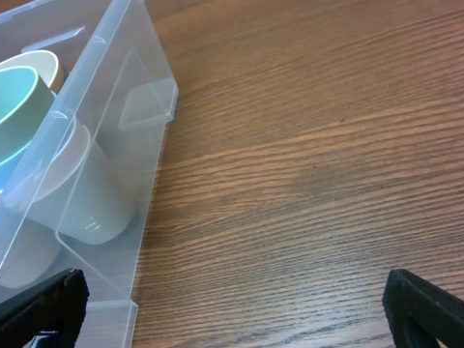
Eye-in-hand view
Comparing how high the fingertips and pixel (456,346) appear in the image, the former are higher.
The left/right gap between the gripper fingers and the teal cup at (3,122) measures 11.7 cm to the left.
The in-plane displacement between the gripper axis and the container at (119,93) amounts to 8.7 cm to the left and 2.7 cm up.
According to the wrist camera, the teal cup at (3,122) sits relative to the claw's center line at 2.8 cm up.
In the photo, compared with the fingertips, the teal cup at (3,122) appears higher.
